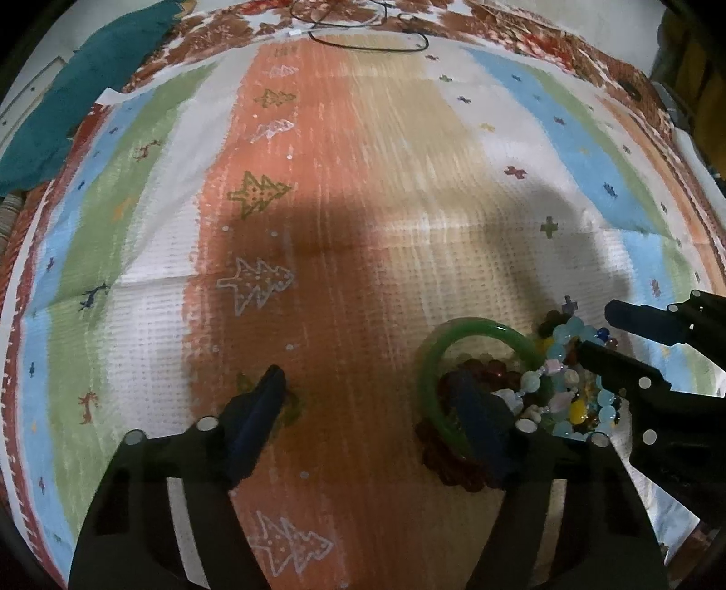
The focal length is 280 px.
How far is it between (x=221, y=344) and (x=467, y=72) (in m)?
0.394

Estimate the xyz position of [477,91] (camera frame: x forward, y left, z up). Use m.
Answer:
(0.232, -0.123, 0.234)

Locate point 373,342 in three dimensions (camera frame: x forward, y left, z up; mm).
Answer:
(135, -3, -21)

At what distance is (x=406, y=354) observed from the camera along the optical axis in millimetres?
134

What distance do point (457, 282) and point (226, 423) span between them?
129 millimetres

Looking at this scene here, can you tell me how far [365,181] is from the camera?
0.170m

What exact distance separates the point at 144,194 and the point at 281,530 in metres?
0.254

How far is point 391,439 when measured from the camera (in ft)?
0.388

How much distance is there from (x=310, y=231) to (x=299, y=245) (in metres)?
0.011

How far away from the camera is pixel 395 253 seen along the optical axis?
152 mm

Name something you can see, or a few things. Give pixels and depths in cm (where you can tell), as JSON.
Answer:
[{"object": "green bangle", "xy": [429, 376]}, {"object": "striped cloth", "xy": [363, 218], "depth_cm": 15.9}]

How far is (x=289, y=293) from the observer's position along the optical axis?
0.141m

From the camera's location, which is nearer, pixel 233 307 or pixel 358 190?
pixel 233 307

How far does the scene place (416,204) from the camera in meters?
0.164

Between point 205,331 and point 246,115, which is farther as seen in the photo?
point 246,115

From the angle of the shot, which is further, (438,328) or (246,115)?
(246,115)

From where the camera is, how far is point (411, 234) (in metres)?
0.156

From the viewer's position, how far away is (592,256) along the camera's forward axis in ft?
0.515
